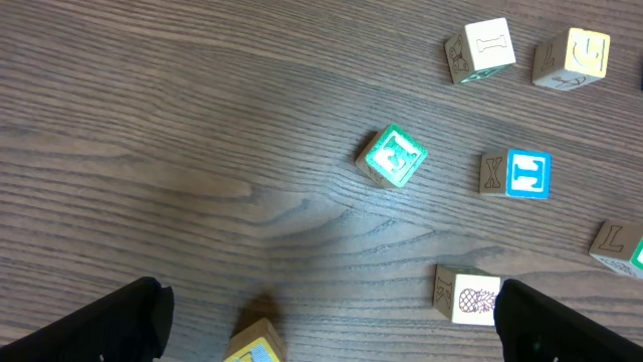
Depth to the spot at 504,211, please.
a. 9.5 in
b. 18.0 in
a
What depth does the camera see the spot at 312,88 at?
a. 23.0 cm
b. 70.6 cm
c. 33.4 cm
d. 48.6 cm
a
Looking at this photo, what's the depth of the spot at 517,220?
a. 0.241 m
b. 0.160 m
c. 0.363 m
a
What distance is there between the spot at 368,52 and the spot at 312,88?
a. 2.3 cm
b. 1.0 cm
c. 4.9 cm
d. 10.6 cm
c
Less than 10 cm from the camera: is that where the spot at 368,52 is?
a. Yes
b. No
b
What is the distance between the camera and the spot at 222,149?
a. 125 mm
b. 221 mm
b
